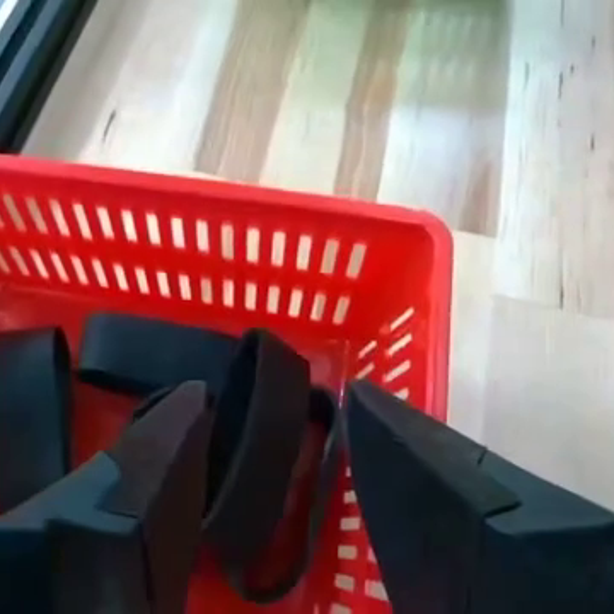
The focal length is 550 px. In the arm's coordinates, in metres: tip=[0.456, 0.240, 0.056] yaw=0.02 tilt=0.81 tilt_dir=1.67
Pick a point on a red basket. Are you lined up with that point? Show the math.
Red basket: pixel (195, 191)
Where the gripper would land if lowered vertically: (284, 444)
Offset right in the picture: about -0.019 m
Offset up in the picture: about 0.056 m
Picture right, in the arm's axes = (cos(yaw), sin(yaw)) = (cos(0.02), sin(0.02)) = (1.000, 0.020)
Picture up, in the arm's axes = (-sin(yaw), cos(yaw)) = (-0.020, 1.000)
Move = offset right * picture right + offset up * picture up = -0.019 * (1.000, 0.020) + 0.056 * (-0.020, 1.000) = (-0.020, 0.056) m
New position = tip + move = (0.456, 0.240) + (-0.020, 0.056) = (0.436, 0.296) m
Length of the move = sqrt((-0.020)^2 + 0.056^2) = 0.059 m
Lined up (within 0.02 m)? 0.059 >= 0.02, so no
